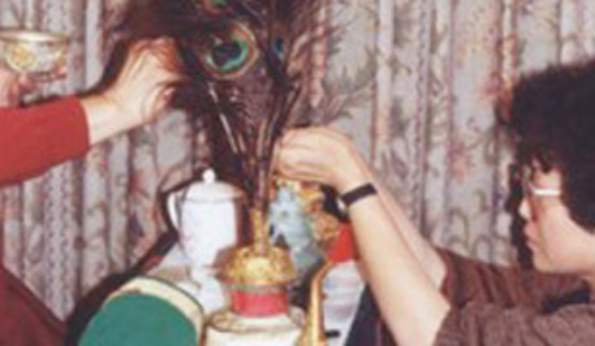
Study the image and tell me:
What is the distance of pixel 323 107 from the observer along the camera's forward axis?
259cm

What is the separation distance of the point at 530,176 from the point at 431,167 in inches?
38.6

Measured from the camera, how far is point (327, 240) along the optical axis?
184cm

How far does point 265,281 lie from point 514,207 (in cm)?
144

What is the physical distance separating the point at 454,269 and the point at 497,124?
653 millimetres

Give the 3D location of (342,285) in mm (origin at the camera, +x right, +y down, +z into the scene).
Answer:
(73, 179, 1870)

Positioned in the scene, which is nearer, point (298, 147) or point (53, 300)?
point (298, 147)

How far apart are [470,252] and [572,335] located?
124 centimetres

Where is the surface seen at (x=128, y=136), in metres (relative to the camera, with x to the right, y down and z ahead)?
(-0.39, -0.09, 2.70)

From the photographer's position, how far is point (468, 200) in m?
2.65

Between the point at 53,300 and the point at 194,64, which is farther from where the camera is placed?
the point at 53,300

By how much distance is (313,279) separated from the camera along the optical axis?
1.35 m

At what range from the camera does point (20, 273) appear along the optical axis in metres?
2.81

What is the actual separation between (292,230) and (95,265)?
1.14 m

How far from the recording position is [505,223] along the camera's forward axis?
2.66 metres

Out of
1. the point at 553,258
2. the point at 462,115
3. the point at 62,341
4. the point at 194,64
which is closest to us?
the point at 194,64

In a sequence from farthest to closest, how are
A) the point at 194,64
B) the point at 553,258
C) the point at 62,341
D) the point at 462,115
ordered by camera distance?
1. the point at 462,115
2. the point at 62,341
3. the point at 553,258
4. the point at 194,64

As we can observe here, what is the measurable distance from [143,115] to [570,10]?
121 centimetres

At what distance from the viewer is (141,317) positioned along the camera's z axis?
131 cm

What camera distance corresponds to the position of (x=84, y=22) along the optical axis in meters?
2.68

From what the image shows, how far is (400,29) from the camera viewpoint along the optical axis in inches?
101

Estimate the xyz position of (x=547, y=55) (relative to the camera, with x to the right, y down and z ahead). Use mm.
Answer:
(555, -261, 2556)

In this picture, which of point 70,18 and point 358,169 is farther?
point 70,18
